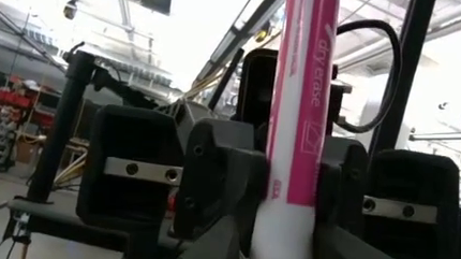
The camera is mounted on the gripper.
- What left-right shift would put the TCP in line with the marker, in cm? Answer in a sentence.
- Taken left-right from the claw, the marker is located 0.5 cm to the right.
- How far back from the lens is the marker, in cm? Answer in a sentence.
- From where the picture was taken, the marker is about 10.0 cm away.
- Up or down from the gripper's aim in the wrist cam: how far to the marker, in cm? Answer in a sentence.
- Viewed through the wrist-mounted camera, the marker is displaced vertically from the gripper's boresight by 4.0 cm up.
